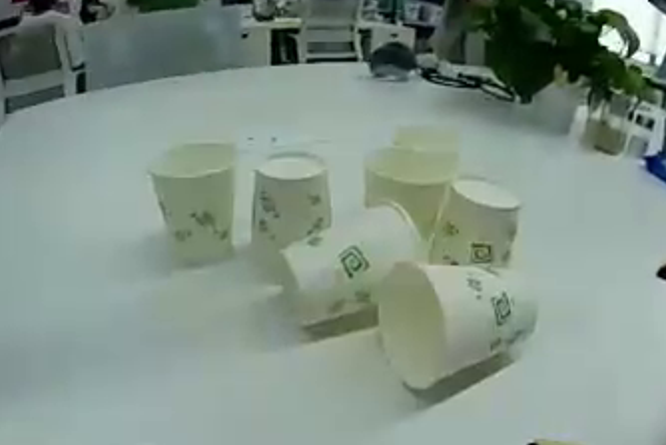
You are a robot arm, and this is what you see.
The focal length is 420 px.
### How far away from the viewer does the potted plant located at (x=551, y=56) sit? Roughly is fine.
Roughly 0.67 meters

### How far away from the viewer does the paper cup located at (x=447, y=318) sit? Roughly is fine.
Roughly 0.21 meters

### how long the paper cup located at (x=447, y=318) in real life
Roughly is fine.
Roughly 0.10 meters

